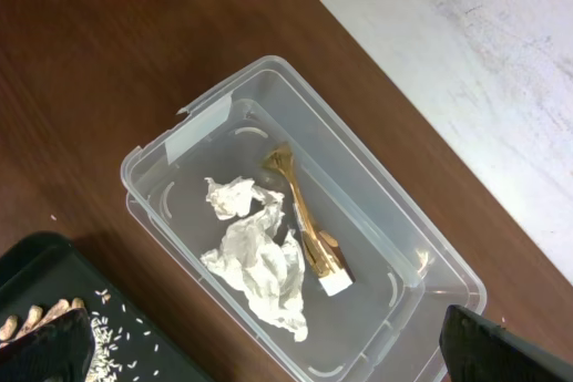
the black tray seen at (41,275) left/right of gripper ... left
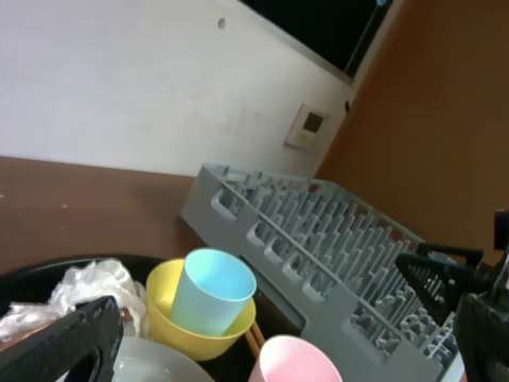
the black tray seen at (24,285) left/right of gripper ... left
